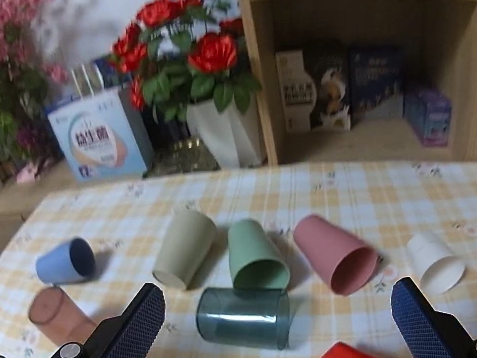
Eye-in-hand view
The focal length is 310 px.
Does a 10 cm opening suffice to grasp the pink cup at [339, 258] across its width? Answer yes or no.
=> yes
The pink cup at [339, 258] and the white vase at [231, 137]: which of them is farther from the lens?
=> The white vase lies farther out.
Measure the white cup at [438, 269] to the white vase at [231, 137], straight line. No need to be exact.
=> About 46 cm.
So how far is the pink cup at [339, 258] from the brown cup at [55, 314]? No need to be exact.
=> 35 cm
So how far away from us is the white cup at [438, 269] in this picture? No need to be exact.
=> Its depth is about 34 cm.
